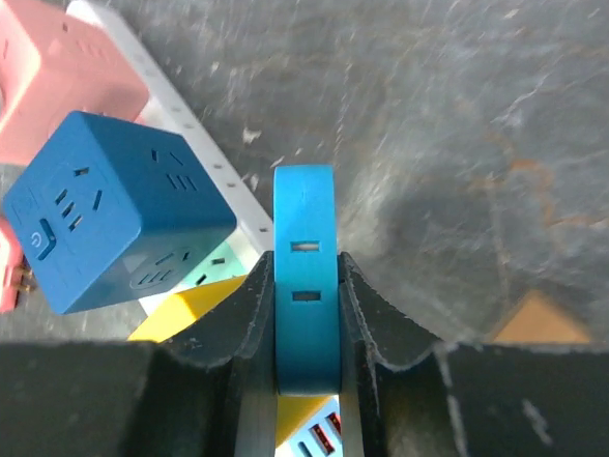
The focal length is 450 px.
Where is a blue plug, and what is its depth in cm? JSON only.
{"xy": [119, 212], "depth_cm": 15.8}
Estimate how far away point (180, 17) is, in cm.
26.0
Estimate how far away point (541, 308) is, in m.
0.157
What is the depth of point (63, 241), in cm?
16.9
